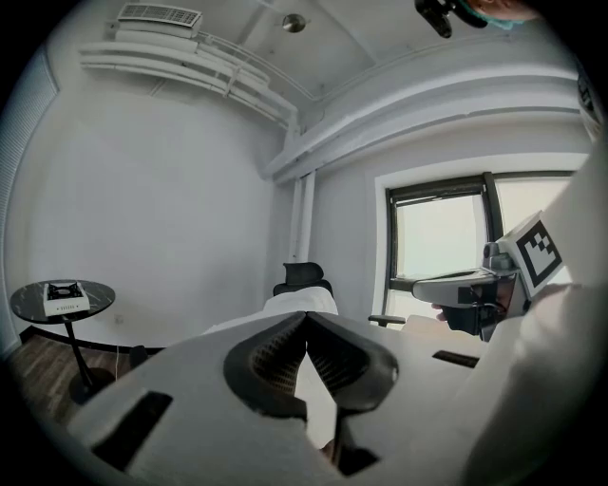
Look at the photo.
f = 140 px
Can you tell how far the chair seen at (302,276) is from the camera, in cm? 103.2 cm.
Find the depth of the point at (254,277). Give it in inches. 62.9 in.
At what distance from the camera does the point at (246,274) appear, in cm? 153.8 cm.
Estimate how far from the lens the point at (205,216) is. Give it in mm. 1267 mm.
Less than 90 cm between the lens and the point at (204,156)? No.
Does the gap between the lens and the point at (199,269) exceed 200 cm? No.
